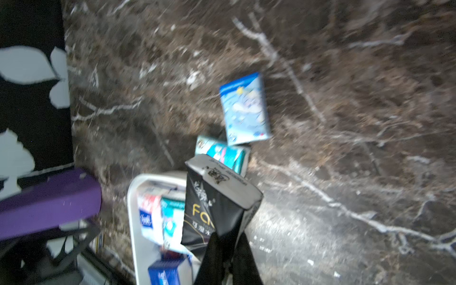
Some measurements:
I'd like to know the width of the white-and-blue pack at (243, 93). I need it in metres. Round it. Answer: approximately 0.05 metres
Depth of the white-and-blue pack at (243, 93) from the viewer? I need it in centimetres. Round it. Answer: approximately 19 centimetres
